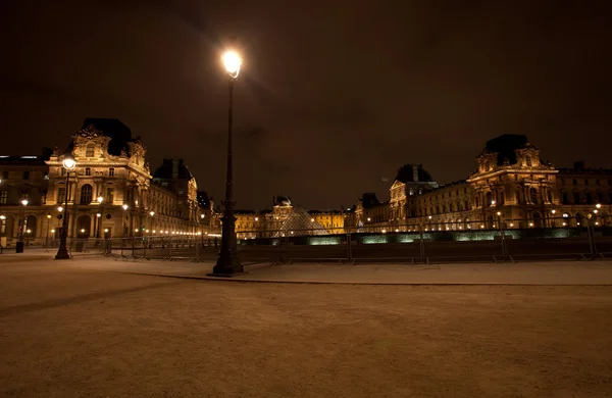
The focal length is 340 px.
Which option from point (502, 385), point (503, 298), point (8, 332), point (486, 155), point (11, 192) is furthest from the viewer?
point (486, 155)

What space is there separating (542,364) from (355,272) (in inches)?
309

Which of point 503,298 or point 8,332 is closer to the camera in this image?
point 8,332

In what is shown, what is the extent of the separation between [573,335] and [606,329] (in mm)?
623

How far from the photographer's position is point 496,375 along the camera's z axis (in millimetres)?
3002

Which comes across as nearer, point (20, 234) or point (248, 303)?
point (248, 303)

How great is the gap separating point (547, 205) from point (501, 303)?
82257 millimetres

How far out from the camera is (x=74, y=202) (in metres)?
54.3

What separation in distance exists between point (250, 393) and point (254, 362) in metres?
0.69

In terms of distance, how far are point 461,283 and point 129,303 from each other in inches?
291

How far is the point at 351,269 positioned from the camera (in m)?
11.9

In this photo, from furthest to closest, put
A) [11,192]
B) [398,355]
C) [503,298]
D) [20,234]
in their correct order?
[11,192], [20,234], [503,298], [398,355]

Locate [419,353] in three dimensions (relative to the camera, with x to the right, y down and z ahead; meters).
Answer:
(1.20, 1.63, 3.58)

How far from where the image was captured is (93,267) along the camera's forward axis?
596 inches

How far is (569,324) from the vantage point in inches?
178

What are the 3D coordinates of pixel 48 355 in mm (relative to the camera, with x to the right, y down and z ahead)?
(-2806, 1706, 3695)

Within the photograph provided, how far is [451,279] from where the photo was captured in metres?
8.95

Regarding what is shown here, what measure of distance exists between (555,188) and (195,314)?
9044 cm

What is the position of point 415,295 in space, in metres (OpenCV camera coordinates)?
(2.26, 1.99, 6.98)

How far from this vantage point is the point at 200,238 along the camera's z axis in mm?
17359

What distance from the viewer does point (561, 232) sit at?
35156 mm

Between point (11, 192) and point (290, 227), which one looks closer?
point (290, 227)

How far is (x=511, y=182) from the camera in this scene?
237 feet
